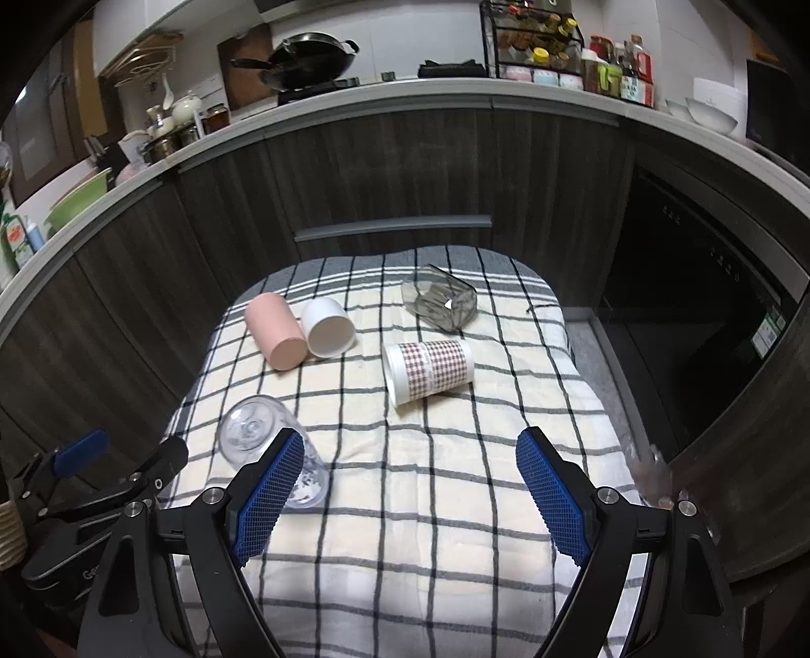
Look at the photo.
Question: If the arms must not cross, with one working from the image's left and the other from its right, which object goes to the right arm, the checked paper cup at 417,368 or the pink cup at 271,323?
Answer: the checked paper cup

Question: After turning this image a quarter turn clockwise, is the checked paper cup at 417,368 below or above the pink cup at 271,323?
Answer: below

